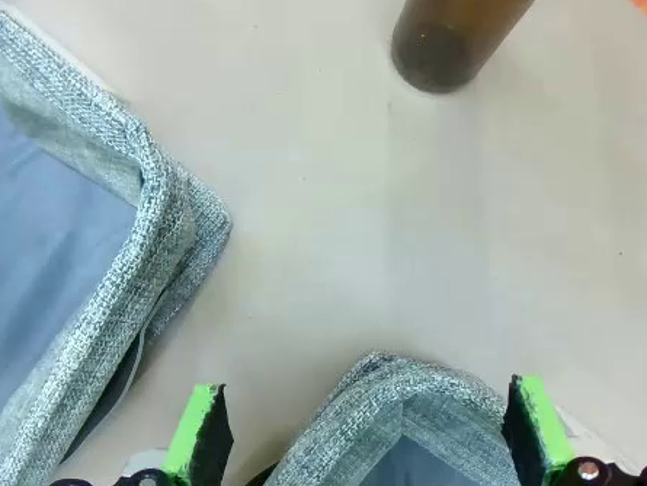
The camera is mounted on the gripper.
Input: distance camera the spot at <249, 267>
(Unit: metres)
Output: 0.267
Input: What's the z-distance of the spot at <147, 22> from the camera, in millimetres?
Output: 282
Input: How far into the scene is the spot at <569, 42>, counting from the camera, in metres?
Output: 0.307
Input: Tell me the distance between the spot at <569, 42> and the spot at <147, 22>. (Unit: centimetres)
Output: 27.1
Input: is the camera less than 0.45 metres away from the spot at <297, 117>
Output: Yes
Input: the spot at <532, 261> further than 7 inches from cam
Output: Yes
